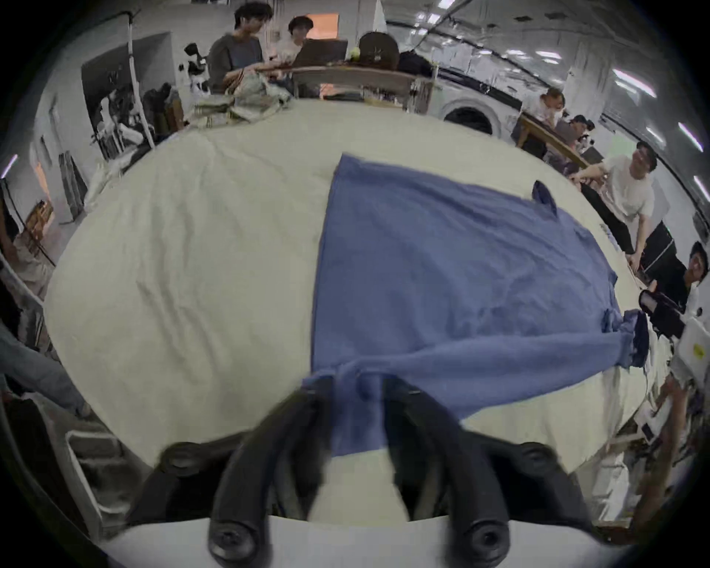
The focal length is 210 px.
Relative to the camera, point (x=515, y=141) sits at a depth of 909 millimetres.
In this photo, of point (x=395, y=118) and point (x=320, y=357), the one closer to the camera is point (x=320, y=357).
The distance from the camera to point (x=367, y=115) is 513 millimetres.
